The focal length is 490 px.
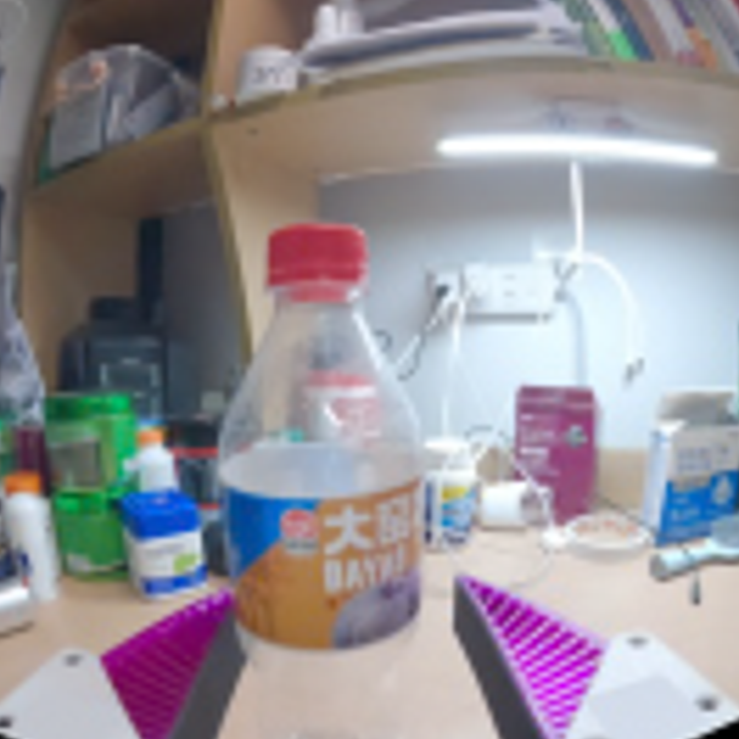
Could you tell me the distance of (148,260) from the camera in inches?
32.77

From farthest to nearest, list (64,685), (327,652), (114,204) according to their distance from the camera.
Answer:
(114,204) > (327,652) > (64,685)

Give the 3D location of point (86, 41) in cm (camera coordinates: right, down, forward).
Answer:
(-49.3, -59.5, 60.2)

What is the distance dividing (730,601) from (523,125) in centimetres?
51.5

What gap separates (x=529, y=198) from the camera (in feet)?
2.361

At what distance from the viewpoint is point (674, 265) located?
0.657 m

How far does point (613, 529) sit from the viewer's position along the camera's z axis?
1.614 ft

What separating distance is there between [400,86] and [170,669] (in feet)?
1.468

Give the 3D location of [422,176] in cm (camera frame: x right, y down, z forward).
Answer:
(8.8, -31.8, 75.9)

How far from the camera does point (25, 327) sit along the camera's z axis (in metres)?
0.586

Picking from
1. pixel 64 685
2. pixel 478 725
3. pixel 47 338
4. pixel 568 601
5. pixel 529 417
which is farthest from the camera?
pixel 47 338

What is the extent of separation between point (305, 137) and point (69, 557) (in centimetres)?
50.3

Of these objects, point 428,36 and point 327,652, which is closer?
point 327,652

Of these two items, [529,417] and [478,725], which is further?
[529,417]

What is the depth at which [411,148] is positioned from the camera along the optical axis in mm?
553

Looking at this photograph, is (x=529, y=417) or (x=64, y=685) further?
(x=529, y=417)

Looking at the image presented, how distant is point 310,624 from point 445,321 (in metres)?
0.666

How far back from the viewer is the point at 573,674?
8.1 cm

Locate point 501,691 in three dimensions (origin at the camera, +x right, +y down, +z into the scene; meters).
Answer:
(0.031, 0.074, 0.093)

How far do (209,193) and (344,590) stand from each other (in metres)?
0.716

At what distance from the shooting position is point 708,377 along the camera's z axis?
652 mm

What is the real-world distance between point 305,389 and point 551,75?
0.393 metres

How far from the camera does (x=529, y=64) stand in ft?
1.139
